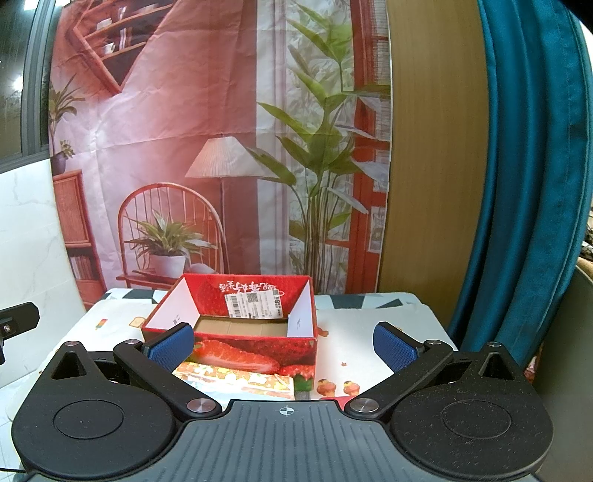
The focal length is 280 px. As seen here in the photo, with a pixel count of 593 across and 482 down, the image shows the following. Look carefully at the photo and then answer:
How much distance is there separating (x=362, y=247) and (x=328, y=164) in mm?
307

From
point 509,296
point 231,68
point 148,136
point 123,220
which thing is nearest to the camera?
point 509,296

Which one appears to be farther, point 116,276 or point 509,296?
point 116,276

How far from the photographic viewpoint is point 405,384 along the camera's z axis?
6.7cm

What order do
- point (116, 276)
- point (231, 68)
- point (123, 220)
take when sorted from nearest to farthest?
1. point (231, 68)
2. point (123, 220)
3. point (116, 276)

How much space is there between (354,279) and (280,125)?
58.9 centimetres

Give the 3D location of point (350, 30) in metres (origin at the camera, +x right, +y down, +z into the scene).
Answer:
(0.201, -0.715, 0.635)

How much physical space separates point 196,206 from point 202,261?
0.674 ft

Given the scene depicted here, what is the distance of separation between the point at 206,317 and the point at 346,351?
38.7 centimetres

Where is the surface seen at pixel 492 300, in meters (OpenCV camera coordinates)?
(0.478, 0.098, 0.504)

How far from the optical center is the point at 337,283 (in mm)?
992

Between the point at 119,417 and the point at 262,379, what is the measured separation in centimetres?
44.3

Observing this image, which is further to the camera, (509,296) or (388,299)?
(388,299)

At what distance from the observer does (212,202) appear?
0.895 metres

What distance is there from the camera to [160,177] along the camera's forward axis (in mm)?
862

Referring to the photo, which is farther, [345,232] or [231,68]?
[345,232]

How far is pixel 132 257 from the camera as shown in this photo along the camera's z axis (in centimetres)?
99.3

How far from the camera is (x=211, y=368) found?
0.460m

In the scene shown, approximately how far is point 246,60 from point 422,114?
1.886 feet

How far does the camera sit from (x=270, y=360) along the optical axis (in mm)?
475

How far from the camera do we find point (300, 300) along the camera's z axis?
2.184ft

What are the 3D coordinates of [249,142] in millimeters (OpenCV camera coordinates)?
(-115, -362, 812)

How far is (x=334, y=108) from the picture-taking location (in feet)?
2.476
